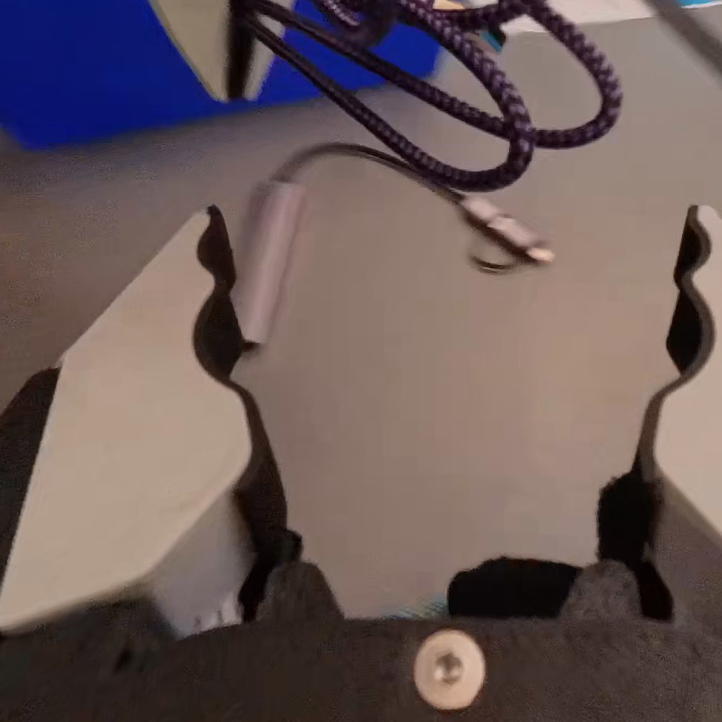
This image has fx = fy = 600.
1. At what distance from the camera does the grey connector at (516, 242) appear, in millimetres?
Around 322 millimetres
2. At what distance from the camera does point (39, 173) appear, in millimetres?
Around 345 millimetres
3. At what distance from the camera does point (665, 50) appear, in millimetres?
Around 441 millimetres
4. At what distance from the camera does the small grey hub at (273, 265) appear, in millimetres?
Around 315 millimetres
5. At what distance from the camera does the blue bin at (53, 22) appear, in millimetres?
Around 283 millimetres
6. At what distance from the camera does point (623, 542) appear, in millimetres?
Around 252 millimetres
